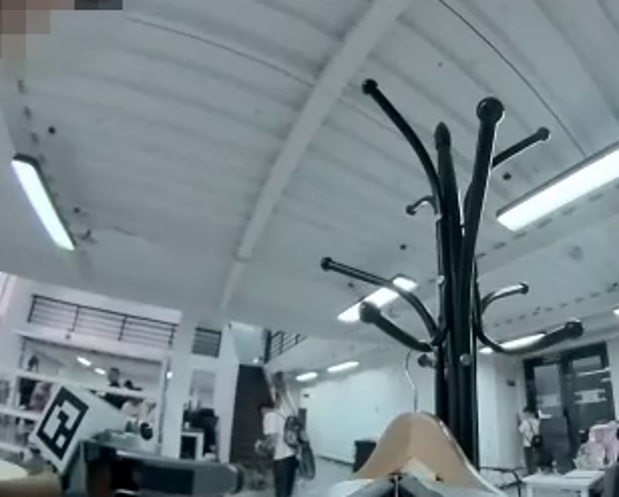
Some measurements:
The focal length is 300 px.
Prompt: Give me the depth of the rack at pixel (457, 284). Tell me briefly.
Response: 0.31 m.

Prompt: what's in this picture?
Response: A black coat stand with curved arms and a wooden clothes hanger by it, seen from below in a large indoor space with people in the background.

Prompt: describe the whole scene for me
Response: The camera looks up at a black coat stand with a wooden clothes hanger near the bottom of the frame. Above it is a pale ceiling with long bright lights. In the background there are a few people, some railings and a dark-framed door, and a black and white square marker is at the lower left.

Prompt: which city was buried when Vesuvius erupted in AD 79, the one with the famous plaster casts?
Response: That was Pompeii.

Prompt: How far away does pixel (238, 294) sit from the point where this was shot? Tell me briefly.
Response: Somewhere near 4.25 m.

Prompt: Estimate depth: pixel (597, 218). Tell me briefly.
Response: The camera is 1.67 m from pixel (597, 218).

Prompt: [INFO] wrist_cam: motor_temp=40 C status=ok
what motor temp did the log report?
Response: The log reported a motor temp of 40 C.

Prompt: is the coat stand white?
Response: No, it's black.

